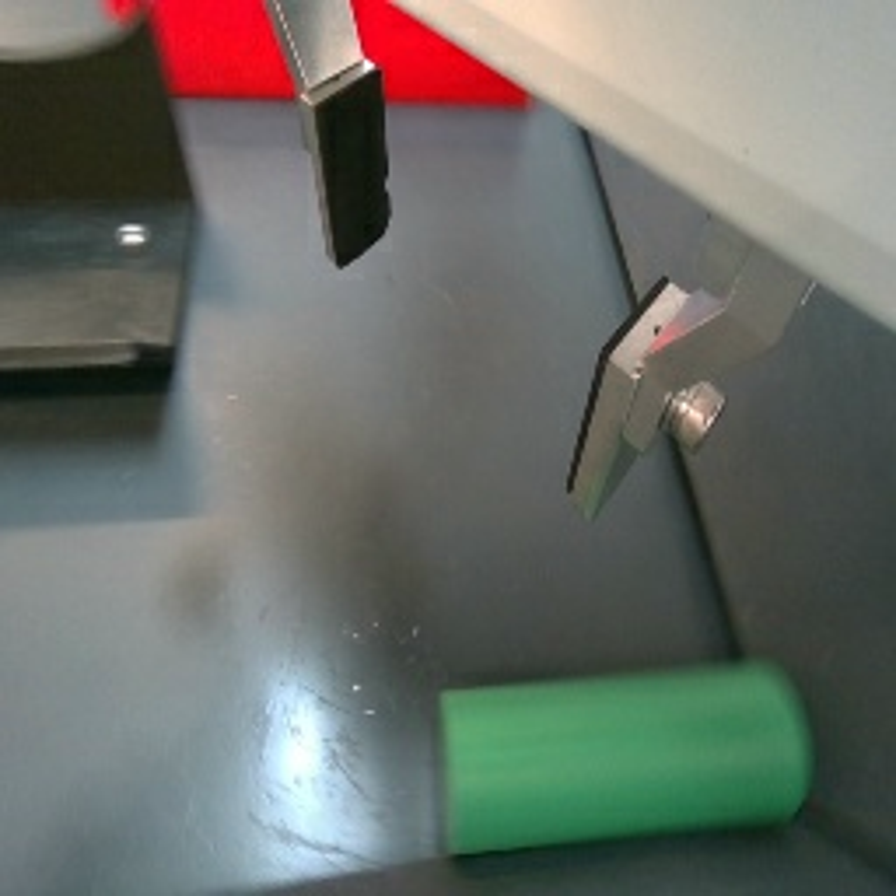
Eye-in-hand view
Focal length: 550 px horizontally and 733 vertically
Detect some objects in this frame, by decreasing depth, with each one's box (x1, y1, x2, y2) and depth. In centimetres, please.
- red object: [154, 0, 525, 105]; 28.8 cm
- black metal bracket: [0, 24, 192, 378]; 25.2 cm
- green cylinder: [441, 662, 812, 854]; 14.3 cm

